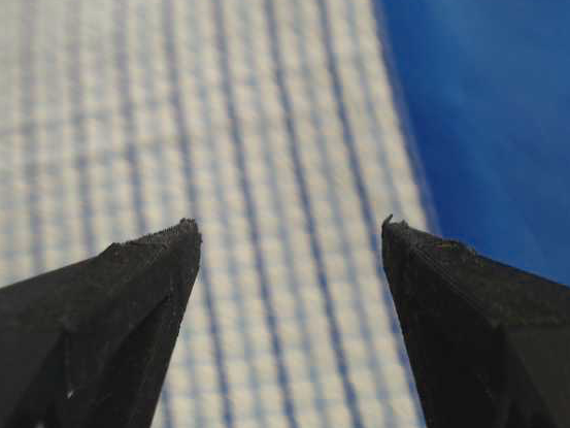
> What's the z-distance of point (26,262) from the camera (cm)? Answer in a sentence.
The camera sees point (26,262) at a depth of 31.7 centimeters.
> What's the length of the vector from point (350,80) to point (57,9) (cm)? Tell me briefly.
Straight-line distance, point (350,80) to point (57,9): 17.2 centimeters.
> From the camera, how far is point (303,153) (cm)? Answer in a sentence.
Measured from the camera, point (303,153) is 32.1 centimeters away.
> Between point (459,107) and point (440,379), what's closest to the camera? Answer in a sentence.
When point (459,107) and point (440,379) are compared by distance to the camera, the closer is point (440,379).
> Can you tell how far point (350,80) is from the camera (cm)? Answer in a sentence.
From where the picture was taken, point (350,80) is about 33.2 centimeters away.
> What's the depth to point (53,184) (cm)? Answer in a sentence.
Point (53,184) appears at a camera distance of 33.1 centimeters.
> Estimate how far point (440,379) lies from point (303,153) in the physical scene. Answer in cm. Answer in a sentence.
A straight line from point (303,153) to point (440,379) would be 20.3 centimeters long.
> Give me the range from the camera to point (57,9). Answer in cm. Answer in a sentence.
The scene depth at point (57,9) is 36.7 centimeters.
